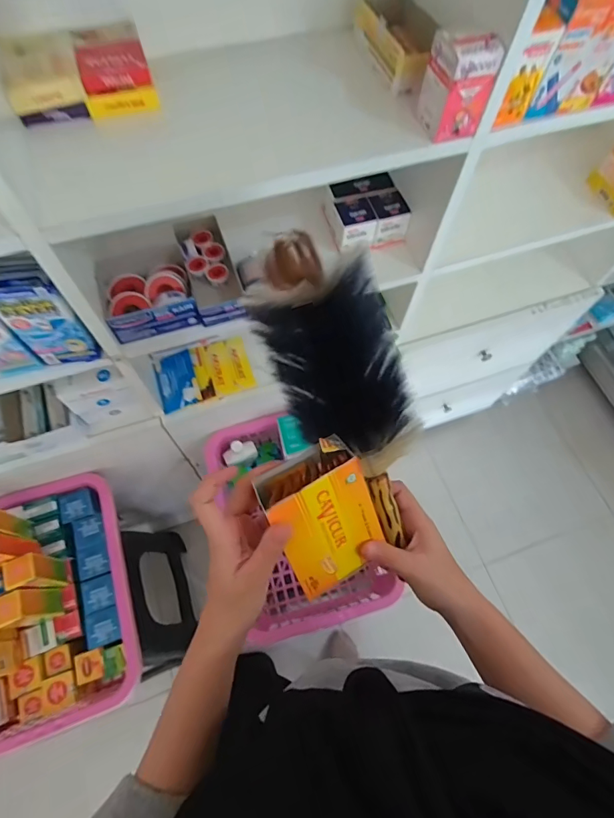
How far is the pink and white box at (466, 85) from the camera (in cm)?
44.9
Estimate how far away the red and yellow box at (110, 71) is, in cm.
48.1
